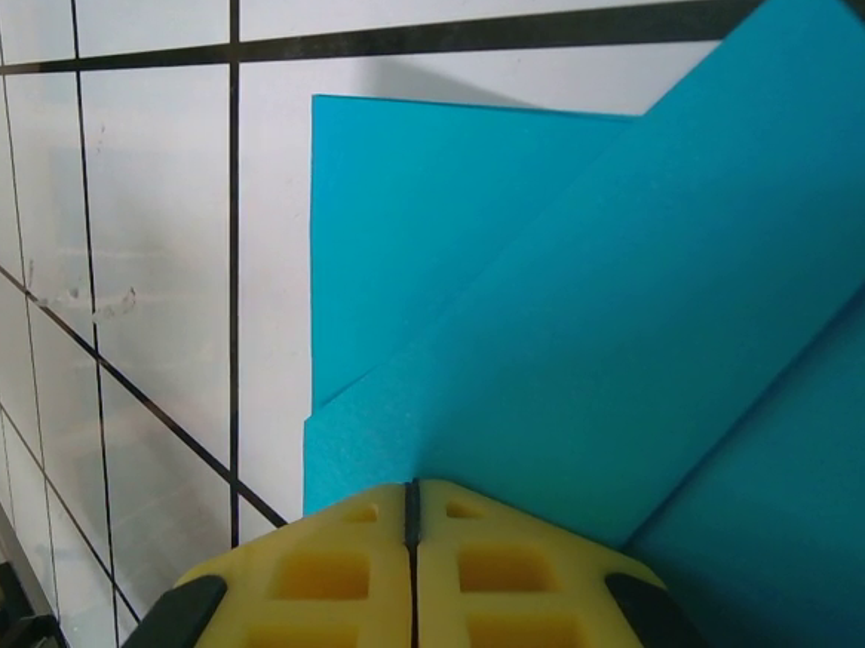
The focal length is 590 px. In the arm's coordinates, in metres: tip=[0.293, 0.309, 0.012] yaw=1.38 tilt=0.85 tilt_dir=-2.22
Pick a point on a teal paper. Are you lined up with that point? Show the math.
Teal paper: at (423, 187)
Where the gripper would land, going straight down: (427, 508)
Offset right in the picture: about 0.003 m
Offset up in the picture: about 0.052 m
Picture right, in the arm's axes = (cos(yaw), sin(yaw)) = (cos(1.38), sin(1.38)) = (0.190, 0.982)
Picture up, in the arm's axes = (-sin(yaw), cos(yaw)) = (-0.982, 0.190)
Move = offset right * picture right + offset up * picture up = 0.003 * (0.190, 0.982) + 0.052 * (-0.982, 0.190) = (-0.050, 0.013) m
Target = tip + move = (0.293, 0.309) + (-0.050, 0.013) = (0.243, 0.322) m
Length of the move = sqrt((-0.050)^2 + 0.013^2) = 0.052 m
Lined up (within 0.02 m)? 0.052 >= 0.02, so no
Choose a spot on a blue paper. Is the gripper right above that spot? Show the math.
Blue paper: at (625, 329)
Where the gripper would land, going straight down: (427, 508)
Offset right in the picture: about 0.034 m
Offset up in the picture: about 0.034 m
Picture right, in the arm's axes = (cos(yaw), sin(yaw)) = (cos(1.38), sin(1.38)) = (0.190, 0.982)
Picture up, in the arm's axes = (-sin(yaw), cos(yaw)) = (-0.982, 0.190)
Move = offset right * picture right + offset up * picture up = 0.034 * (0.190, 0.982) + 0.034 * (-0.982, 0.190) = (-0.027, 0.040) m
Target = tip + move = (0.293, 0.309) + (-0.027, 0.040) = (0.266, 0.349) m
Length of the move = sqrt((-0.027)^2 + 0.040^2) = 0.048 m
Lined up (within 0.02 m)? 0.048 >= 0.02, so no
